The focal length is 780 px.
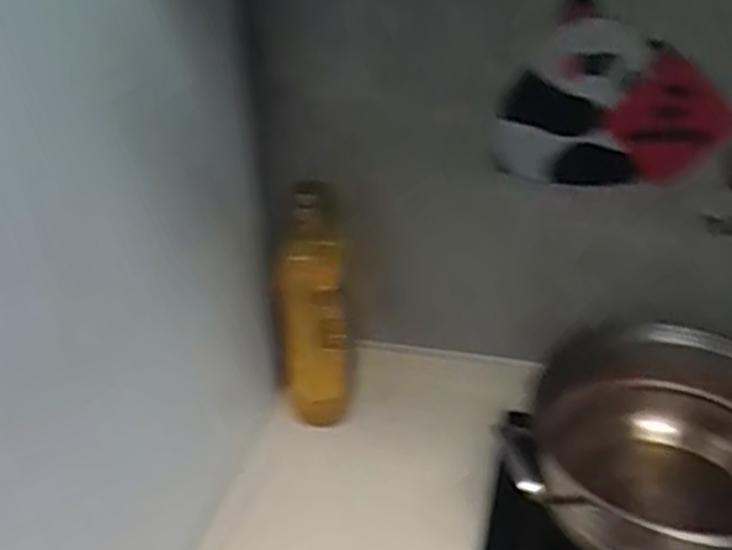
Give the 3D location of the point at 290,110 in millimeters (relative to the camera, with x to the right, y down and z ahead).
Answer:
(-92, -199, 942)

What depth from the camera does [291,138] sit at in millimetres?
980

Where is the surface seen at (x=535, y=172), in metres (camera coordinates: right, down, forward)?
(0.190, -0.115, 0.876)

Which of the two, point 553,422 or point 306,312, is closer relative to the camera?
point 553,422

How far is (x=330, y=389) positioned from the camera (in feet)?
3.10

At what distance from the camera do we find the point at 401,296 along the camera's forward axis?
3.197 ft

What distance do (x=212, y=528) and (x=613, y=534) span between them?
1.353ft

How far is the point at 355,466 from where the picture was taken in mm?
913

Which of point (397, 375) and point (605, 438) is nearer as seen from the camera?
point (605, 438)

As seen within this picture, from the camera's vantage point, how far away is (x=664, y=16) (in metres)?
0.76

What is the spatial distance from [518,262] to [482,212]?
0.08 meters

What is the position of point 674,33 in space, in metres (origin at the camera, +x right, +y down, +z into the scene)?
(0.301, -0.235, 0.760)

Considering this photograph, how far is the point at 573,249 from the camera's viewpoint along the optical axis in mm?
921

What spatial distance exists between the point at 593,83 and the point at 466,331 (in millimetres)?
343

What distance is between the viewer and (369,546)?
2.786 feet

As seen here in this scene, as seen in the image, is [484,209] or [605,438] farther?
[484,209]

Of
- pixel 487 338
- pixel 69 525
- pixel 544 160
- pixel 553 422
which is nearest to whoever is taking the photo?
pixel 69 525

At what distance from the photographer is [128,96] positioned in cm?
69.3

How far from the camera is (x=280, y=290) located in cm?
88.6

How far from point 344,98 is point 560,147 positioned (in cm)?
27.6

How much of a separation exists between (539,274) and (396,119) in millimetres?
272

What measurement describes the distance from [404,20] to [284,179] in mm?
263

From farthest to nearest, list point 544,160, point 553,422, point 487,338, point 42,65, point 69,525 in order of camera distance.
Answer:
point 487,338
point 544,160
point 553,422
point 69,525
point 42,65
